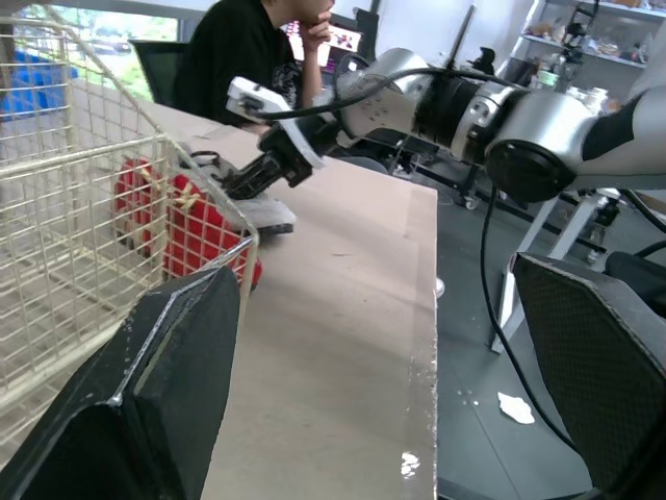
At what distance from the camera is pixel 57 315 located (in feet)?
0.912

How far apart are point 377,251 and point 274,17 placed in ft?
2.548

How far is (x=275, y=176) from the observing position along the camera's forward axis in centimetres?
41.0

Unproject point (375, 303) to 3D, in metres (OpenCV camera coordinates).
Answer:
(0.035, 0.046, 0.383)

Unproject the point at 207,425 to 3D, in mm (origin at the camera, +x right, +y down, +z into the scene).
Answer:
(-23, 31, 75)

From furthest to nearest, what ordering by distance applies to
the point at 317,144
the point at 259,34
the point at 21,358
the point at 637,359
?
the point at 259,34, the point at 317,144, the point at 21,358, the point at 637,359

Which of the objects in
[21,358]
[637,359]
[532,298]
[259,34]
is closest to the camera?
[637,359]

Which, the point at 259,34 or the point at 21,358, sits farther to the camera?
the point at 259,34

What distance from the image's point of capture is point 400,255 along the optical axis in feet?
1.546

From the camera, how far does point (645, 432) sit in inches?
2.38

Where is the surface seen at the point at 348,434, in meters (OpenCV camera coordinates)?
(0.007, 0.113, 0.260)

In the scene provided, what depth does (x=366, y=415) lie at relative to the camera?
0.276 meters

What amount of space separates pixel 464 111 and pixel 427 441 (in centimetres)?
24.0

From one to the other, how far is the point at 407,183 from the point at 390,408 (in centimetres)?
46.3

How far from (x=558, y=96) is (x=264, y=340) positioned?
0.279 m

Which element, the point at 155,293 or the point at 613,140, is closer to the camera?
the point at 155,293

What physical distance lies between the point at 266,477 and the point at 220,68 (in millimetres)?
903

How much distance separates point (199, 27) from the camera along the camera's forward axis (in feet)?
3.010

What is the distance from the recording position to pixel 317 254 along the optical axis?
43.0 centimetres

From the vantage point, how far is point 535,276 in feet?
0.283

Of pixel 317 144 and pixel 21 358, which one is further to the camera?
pixel 317 144

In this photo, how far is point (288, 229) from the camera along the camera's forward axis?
0.434 m

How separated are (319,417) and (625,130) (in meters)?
0.269
